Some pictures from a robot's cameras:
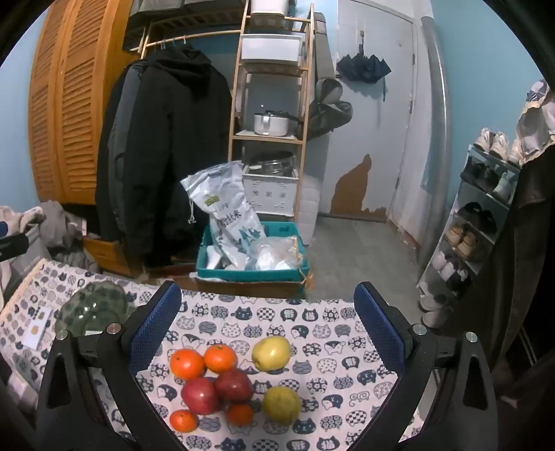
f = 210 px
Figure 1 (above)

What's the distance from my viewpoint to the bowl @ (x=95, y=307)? 40.5cm from the camera.
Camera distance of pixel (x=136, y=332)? Approximately 6.4cm.
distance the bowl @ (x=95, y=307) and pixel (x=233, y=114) Roughly 81.1cm.
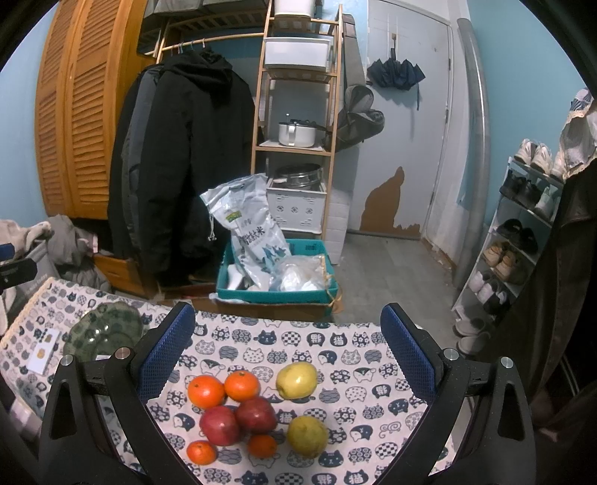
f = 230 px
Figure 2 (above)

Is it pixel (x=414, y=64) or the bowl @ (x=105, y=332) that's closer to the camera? Should be the bowl @ (x=105, y=332).
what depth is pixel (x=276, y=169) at It's 104.4cm away.
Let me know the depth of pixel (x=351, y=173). It's about 112.2cm away.
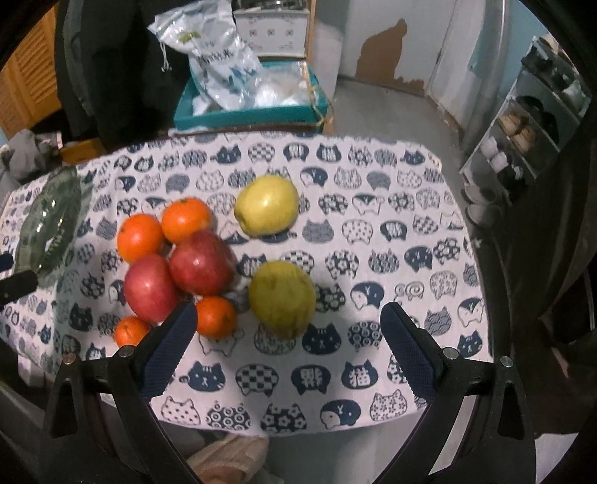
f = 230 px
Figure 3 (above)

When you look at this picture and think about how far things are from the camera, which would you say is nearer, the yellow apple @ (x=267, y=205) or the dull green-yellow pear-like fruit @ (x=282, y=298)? Looks like the dull green-yellow pear-like fruit.
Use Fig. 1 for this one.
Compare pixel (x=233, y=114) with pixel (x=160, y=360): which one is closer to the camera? It looks like pixel (x=160, y=360) is nearer.
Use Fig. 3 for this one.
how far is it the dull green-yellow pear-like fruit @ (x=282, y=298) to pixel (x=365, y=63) That's roughly 168.4cm.
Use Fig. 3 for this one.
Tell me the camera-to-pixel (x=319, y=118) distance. 47.4cm, roughly.
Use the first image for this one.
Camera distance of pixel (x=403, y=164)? Somewhere near 153.4cm.
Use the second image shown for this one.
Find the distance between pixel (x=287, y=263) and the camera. It's 68.7cm away.
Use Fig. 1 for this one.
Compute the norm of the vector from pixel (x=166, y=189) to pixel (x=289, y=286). It's about 54.0cm.
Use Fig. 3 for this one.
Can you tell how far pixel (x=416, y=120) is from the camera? 111.7cm from the camera.
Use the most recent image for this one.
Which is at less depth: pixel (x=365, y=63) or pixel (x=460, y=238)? Pixel (x=460, y=238) is nearer.
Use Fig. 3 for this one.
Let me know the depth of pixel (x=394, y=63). I'd say 112.0cm.
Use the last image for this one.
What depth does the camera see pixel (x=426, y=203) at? Its depth is about 30.1cm.
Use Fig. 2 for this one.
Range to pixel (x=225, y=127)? Roughly 74.9cm.
